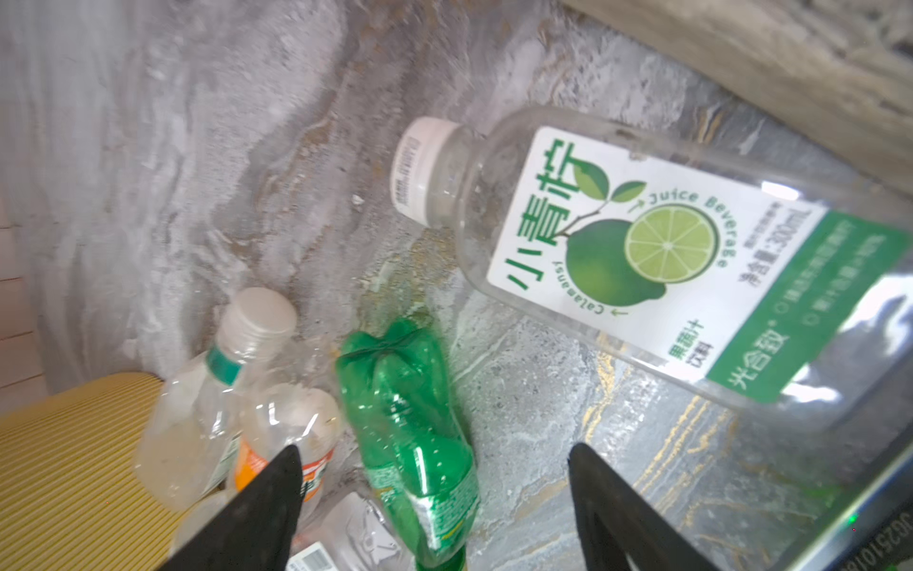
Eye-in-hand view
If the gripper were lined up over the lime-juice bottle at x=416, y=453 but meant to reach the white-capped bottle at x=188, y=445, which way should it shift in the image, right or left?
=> left
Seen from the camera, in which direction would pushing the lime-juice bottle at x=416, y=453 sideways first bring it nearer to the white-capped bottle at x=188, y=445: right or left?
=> left
